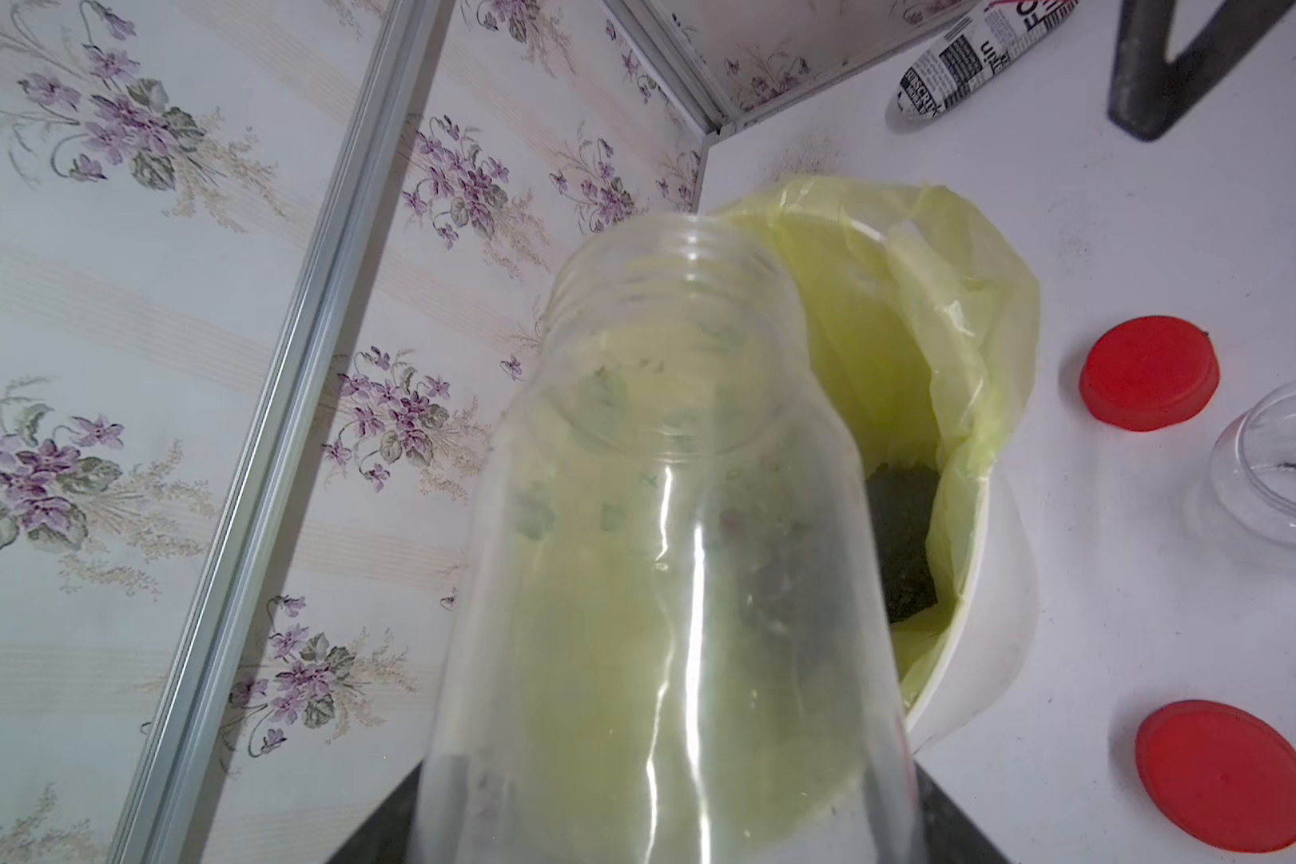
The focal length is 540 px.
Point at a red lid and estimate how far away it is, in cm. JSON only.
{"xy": [1222, 772], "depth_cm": 29.6}
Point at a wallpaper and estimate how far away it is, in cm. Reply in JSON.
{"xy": [769, 46], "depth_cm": 70.3}
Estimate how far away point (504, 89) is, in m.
0.57
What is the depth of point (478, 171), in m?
0.55
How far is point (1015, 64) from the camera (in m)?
0.51
